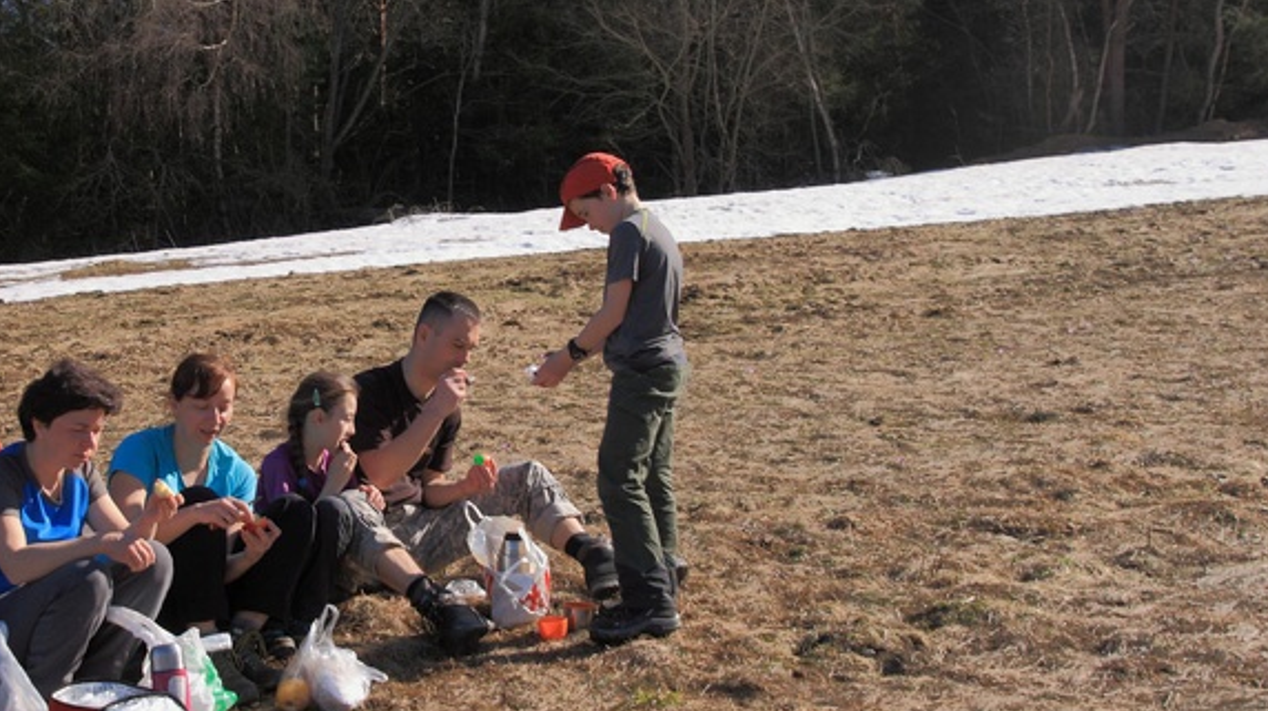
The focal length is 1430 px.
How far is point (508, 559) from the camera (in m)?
4.508
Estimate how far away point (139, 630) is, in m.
3.920
